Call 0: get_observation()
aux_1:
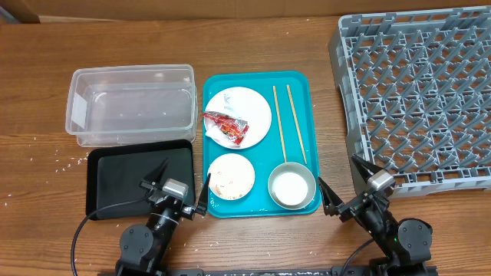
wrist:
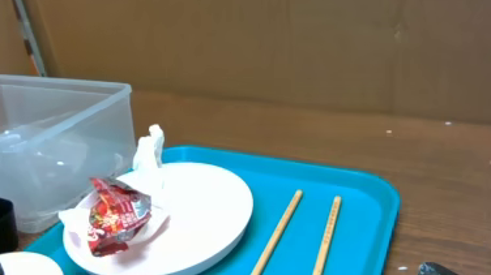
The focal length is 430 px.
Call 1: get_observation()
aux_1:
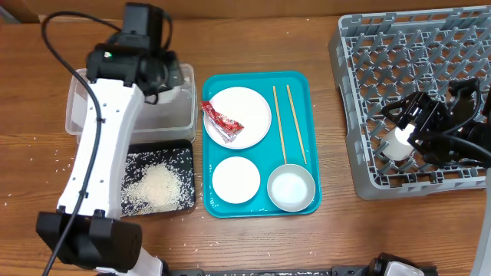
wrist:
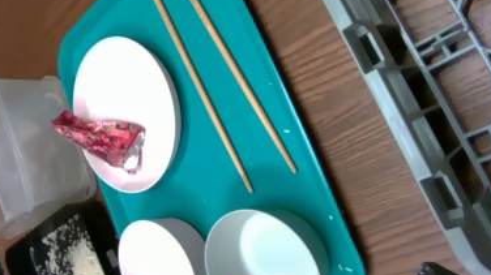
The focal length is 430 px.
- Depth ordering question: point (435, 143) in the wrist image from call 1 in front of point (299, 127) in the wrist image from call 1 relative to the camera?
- yep
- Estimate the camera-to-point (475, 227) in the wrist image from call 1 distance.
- I'd say 10.0in.
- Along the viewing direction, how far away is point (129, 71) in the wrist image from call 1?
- About 19.2in from the camera.
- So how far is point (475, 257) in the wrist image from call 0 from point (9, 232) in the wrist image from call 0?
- They're about 16.6in apart.
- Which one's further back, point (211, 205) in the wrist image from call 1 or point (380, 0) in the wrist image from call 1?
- I'd go with point (211, 205) in the wrist image from call 1.
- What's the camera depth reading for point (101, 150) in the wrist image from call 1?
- 19.4in from the camera.
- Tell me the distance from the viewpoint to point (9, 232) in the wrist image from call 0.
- Approximately 15.7in.
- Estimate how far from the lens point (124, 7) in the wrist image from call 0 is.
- Around 30.6in.
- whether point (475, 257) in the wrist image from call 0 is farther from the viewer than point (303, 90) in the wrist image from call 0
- nope
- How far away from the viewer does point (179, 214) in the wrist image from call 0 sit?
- It's roughly 17.1in from the lens.
